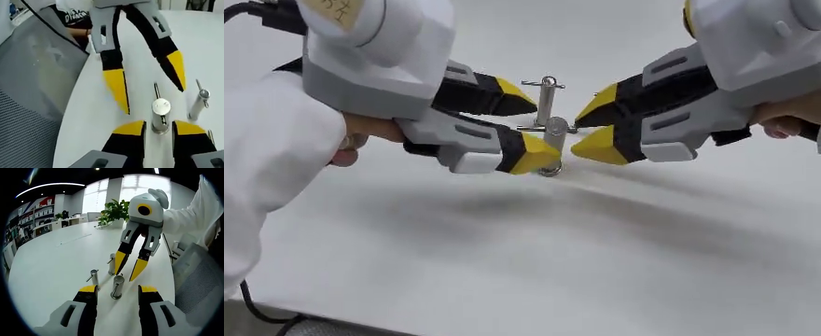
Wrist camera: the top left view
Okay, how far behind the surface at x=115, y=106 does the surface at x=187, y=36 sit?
Just about 6.4 centimetres.
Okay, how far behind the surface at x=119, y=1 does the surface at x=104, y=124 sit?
Just about 6.6 centimetres.
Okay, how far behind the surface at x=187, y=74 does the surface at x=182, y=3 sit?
Just about 121.5 centimetres.
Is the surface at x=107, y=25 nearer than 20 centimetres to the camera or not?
Yes
